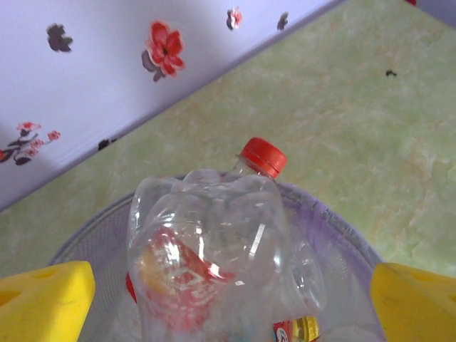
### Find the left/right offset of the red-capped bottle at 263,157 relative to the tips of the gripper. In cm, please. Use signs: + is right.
2.0

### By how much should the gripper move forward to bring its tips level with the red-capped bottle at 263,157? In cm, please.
9.3

